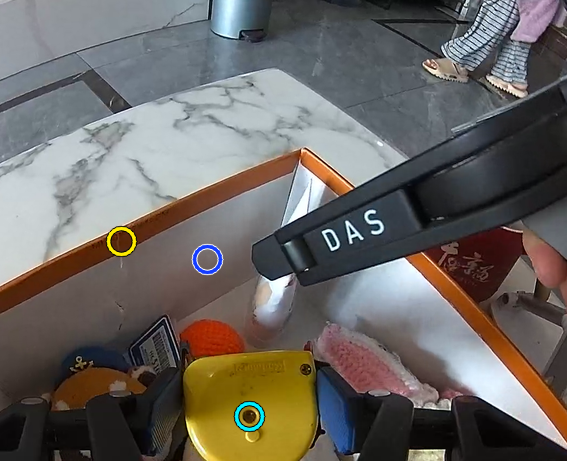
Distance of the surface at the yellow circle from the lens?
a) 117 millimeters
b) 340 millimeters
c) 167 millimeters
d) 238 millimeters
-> c
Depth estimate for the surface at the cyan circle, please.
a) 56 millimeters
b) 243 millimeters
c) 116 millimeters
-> c
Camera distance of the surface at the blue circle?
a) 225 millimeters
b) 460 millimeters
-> a
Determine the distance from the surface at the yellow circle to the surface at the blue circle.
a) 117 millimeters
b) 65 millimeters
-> b
